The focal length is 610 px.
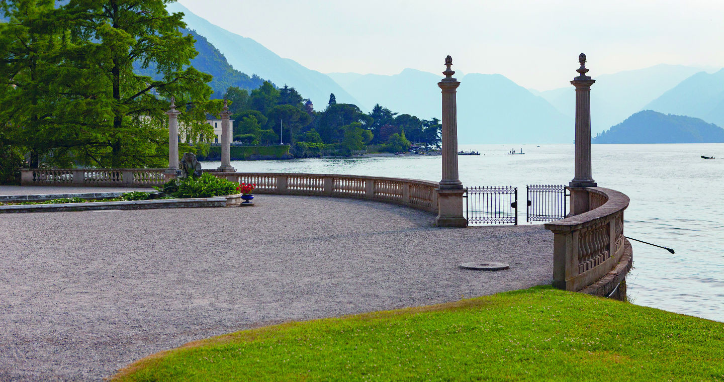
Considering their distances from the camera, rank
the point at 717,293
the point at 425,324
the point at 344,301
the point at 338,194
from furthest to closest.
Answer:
1. the point at 338,194
2. the point at 717,293
3. the point at 344,301
4. the point at 425,324

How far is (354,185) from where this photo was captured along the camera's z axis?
25.6 meters

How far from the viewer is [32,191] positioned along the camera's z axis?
98.7 ft

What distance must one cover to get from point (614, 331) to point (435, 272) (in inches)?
154

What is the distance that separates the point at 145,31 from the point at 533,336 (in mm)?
37091

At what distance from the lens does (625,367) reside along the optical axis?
220 inches

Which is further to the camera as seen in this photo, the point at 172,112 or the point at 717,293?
the point at 172,112

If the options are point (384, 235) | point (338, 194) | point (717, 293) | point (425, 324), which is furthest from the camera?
point (338, 194)

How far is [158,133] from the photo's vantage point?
3862 centimetres

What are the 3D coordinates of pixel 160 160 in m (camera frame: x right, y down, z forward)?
(-12.95, -1.98, 39.38)

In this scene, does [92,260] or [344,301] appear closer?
[344,301]

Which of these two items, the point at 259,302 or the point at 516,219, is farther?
the point at 516,219

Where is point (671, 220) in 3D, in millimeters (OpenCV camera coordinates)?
(23397, 2220, 46312)

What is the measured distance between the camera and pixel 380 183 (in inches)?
947

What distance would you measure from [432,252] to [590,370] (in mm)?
6836

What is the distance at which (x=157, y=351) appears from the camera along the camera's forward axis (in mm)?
6129

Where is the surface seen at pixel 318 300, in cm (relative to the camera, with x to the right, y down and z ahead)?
(-59, 148, 828)

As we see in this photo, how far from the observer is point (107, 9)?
37.6 m

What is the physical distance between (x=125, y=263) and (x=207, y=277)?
7.49ft

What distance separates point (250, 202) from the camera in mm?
23438

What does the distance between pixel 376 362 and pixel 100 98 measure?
34.8 metres

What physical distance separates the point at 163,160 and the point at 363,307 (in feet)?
113

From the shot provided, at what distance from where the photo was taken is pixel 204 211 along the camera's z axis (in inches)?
831
